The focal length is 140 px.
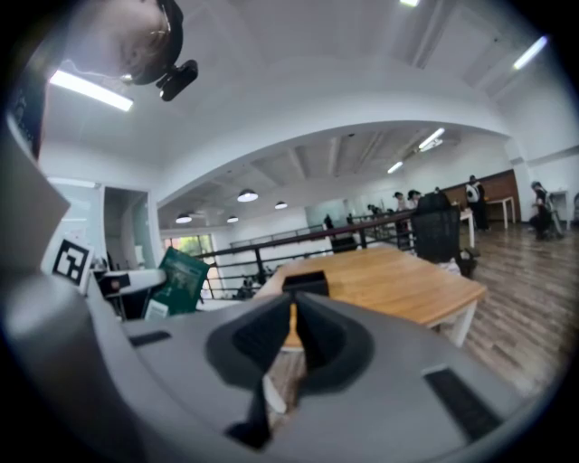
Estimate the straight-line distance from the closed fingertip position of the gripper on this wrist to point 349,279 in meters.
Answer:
0.69

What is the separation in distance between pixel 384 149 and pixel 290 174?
4.06 m

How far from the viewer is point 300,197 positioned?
22.414 feet

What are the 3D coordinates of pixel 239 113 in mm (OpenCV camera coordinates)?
(-819, -1741, 1628)

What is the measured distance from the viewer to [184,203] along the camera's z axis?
16.413 ft

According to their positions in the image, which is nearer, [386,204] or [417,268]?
[417,268]

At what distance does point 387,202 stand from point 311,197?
148.16 inches

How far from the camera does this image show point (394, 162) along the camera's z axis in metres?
5.06

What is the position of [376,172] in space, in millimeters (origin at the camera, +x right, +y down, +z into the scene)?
(4260, -2835, 6022)

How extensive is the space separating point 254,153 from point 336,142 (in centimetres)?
338.5

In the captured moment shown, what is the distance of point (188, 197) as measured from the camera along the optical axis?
16.520ft

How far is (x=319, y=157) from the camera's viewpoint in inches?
195.94

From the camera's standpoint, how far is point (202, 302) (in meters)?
1.95

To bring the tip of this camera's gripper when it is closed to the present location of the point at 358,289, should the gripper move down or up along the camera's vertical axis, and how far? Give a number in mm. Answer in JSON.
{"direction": "down", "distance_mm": 228}

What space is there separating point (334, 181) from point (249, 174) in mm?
4086

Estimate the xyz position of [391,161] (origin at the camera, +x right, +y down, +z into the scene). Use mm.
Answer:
(4525, -3069, 5113)

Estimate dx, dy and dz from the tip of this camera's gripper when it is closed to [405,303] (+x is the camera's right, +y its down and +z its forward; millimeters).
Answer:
(400, 212, 252)

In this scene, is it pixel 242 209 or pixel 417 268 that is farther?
pixel 242 209

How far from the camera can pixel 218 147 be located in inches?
66.90

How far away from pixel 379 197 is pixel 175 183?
24.588 feet

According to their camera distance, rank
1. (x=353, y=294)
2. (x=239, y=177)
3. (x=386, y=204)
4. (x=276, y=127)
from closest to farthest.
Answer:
(x=353, y=294)
(x=276, y=127)
(x=239, y=177)
(x=386, y=204)

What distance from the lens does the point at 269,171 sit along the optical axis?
17.336 ft

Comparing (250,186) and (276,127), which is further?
(250,186)

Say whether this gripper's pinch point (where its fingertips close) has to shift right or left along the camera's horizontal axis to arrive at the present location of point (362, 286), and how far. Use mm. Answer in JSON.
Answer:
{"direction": "right", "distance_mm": 333}

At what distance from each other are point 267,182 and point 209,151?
438.1 cm

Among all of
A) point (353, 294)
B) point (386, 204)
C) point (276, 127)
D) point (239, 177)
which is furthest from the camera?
point (386, 204)

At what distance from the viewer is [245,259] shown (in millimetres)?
6293
